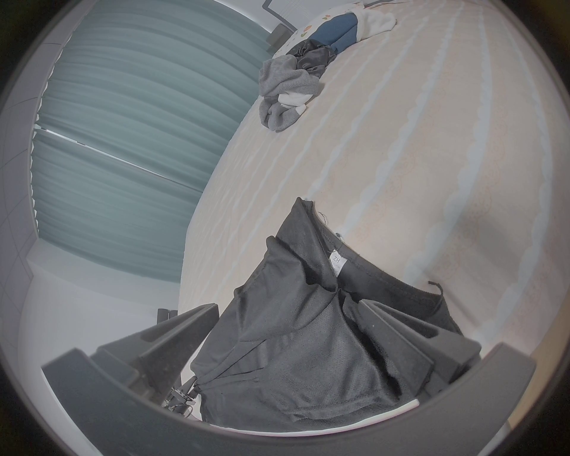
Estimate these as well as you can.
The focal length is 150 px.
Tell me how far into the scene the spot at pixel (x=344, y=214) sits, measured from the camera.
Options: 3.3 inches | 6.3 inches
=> 6.3 inches
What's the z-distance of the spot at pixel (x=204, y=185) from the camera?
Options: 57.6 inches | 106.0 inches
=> 57.6 inches
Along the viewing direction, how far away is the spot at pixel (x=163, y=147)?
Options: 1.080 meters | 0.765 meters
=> 1.080 meters
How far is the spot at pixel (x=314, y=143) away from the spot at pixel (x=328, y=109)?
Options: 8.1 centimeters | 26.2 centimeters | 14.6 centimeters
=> 8.1 centimeters
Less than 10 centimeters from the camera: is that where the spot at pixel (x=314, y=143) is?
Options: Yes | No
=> No
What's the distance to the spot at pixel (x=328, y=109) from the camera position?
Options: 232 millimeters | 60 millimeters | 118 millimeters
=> 232 millimeters
